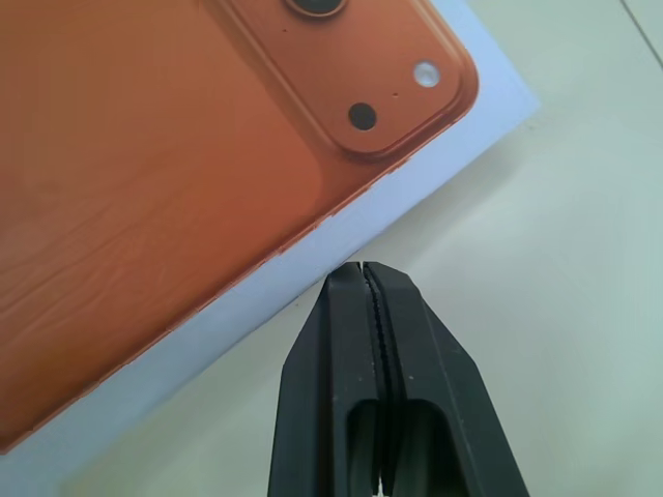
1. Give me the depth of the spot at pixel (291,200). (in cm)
10.1 centimetres
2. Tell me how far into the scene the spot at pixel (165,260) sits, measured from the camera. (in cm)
9.3 centimetres
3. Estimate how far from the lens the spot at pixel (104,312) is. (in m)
0.087 metres
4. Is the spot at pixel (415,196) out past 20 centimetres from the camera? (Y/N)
N
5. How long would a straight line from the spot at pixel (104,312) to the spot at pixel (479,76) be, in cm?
10.8 centimetres
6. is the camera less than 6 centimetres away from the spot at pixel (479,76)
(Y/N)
N
